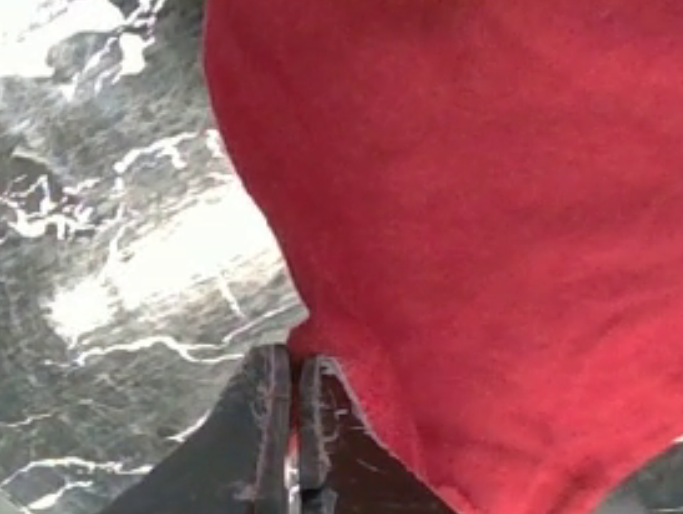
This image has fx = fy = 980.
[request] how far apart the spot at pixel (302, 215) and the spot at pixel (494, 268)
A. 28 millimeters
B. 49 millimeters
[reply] B. 49 millimeters
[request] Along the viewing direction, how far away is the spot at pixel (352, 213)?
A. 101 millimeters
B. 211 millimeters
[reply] B. 211 millimeters
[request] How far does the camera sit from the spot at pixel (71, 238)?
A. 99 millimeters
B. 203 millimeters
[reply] B. 203 millimeters
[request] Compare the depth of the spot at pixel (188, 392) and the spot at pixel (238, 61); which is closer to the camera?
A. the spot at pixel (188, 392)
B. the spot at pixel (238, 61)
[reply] B. the spot at pixel (238, 61)
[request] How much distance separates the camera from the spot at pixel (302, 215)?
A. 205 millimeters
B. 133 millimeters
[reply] A. 205 millimeters
